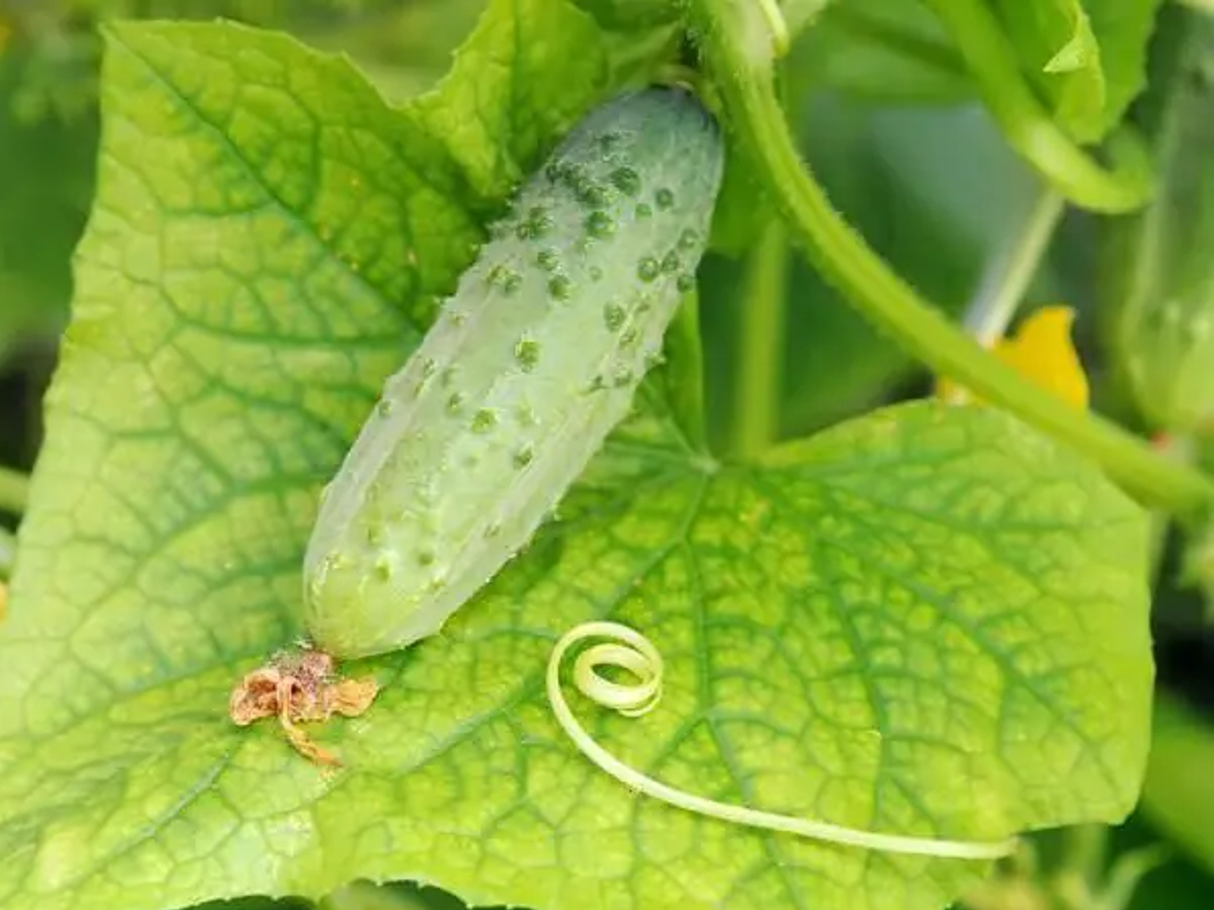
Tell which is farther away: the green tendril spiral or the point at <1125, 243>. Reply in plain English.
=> Ranking the green tendril spiral and the point at <1125, 243> by depth, the farther comes out as the point at <1125, 243>.
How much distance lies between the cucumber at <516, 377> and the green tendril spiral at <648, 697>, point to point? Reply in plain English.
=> The distance of the cucumber at <516, 377> from the green tendril spiral at <648, 697> is about 4.7 cm.
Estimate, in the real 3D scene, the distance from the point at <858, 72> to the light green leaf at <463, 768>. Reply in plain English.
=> Taking depth into account, the point at <858, 72> and the light green leaf at <463, 768> are 21.0 cm apart.
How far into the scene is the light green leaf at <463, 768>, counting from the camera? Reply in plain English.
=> The light green leaf at <463, 768> sits 38.2 cm from the camera.
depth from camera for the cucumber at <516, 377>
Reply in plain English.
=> From the look of it, the cucumber at <516, 377> is 38.4 cm from the camera.
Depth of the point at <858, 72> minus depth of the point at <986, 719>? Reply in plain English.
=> The offset in depth of the point at <858, 72> relative to the point at <986, 719> is 14.0 cm.
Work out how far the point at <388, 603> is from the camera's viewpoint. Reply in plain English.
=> The estimated depth of the point at <388, 603> from the camera is 37.7 cm.
